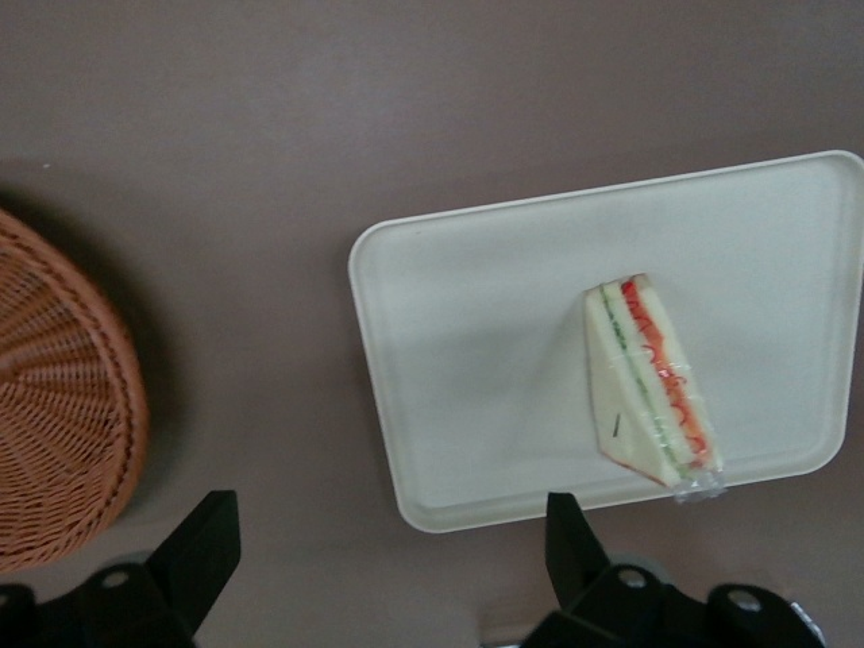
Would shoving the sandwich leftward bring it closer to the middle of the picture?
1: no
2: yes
2
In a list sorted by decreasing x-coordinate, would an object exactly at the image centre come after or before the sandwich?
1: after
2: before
1
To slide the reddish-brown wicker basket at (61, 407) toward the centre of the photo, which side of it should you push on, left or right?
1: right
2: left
2
